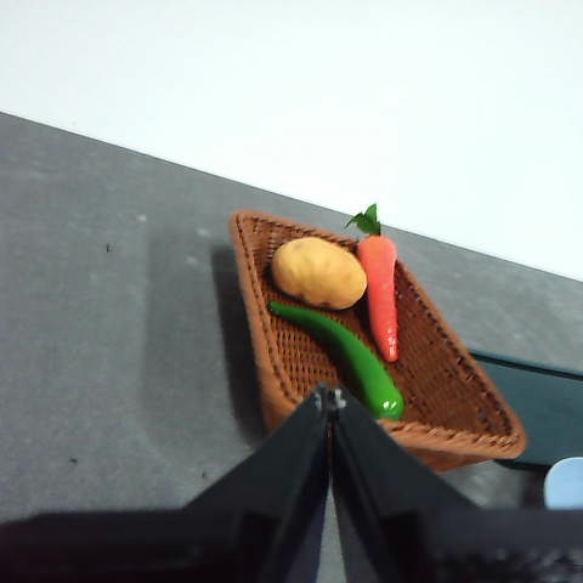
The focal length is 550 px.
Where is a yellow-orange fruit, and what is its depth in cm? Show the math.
Position in the image: (318, 271)
Edge pixels: (272, 257), (366, 288)
Span in the image = sqrt((366 - 272)**2 + (288 - 257)**2) = 99 px
True span ~ 9.3 cm
Distance from the camera = focal length * true span / span in the image = 550 * 9.3 / 99 = 51.7 cm
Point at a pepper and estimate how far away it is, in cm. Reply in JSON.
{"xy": [339, 349], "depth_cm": 44.5}
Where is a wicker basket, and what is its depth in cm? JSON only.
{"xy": [296, 364], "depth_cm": 43.6}
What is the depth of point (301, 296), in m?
0.511
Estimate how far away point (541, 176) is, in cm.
91.2
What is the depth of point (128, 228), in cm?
53.3
